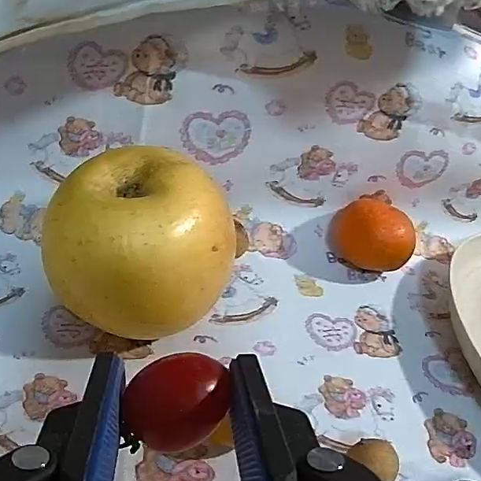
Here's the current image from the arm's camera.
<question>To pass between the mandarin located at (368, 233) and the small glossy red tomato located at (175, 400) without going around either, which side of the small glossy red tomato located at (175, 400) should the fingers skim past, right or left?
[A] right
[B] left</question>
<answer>A</answer>
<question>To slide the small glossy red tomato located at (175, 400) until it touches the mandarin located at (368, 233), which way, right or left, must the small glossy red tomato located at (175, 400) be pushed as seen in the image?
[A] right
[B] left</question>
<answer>A</answer>
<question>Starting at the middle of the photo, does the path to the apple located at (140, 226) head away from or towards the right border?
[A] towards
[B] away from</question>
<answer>B</answer>
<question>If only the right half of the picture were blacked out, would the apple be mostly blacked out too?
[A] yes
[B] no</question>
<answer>B</answer>
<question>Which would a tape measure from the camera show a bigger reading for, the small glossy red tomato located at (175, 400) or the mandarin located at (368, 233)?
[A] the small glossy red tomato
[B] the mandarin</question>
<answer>B</answer>
